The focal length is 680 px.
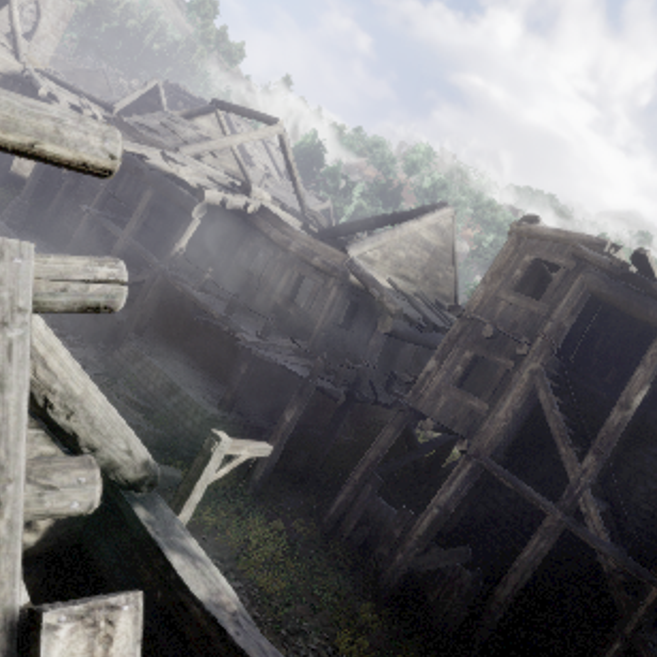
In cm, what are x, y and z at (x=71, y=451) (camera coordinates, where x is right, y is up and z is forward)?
(-202, -97, 542)

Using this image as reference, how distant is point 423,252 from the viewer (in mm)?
24103

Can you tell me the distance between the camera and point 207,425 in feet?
60.7

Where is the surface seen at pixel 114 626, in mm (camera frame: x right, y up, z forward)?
(-766, -1068, 2459)

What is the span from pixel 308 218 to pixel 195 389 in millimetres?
13319

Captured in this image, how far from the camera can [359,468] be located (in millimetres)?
17930

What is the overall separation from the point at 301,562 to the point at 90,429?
489 inches

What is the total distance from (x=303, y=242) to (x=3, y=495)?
65.4 feet

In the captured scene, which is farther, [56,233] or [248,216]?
[56,233]

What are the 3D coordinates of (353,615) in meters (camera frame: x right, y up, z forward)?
(0.58, -6.60, 15.63)

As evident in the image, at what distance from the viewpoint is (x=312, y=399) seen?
73.9ft

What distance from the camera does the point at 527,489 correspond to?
15.6 metres

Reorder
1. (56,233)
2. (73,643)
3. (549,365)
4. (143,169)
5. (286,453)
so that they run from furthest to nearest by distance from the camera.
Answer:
(56,233) > (143,169) > (286,453) > (549,365) > (73,643)

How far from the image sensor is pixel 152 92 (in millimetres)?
42608

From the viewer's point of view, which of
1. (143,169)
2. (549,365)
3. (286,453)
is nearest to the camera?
(549,365)

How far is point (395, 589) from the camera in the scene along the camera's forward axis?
16658 mm

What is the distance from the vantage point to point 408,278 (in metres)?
24.0

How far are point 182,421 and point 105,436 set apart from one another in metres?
13.8

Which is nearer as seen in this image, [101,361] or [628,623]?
[628,623]

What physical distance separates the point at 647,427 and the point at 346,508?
790 cm

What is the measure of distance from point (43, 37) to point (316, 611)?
2011 inches

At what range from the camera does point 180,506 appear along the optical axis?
420 inches

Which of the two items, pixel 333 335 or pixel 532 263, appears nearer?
pixel 532 263
